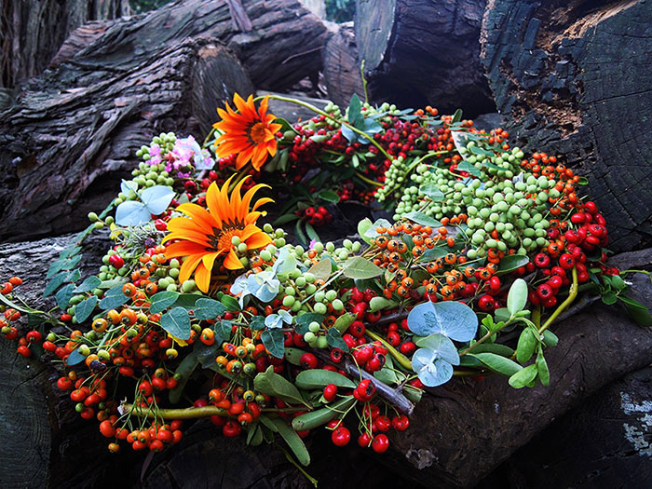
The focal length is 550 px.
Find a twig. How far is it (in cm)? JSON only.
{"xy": [377, 383], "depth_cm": 31.7}
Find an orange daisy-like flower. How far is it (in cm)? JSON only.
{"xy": [215, 231], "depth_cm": 38.0}
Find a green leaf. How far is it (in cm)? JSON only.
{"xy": [443, 319], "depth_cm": 32.8}
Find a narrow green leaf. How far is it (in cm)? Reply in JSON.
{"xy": [322, 379], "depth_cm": 31.9}
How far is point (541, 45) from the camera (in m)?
0.433
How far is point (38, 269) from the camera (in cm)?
41.9
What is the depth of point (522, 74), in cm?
43.8
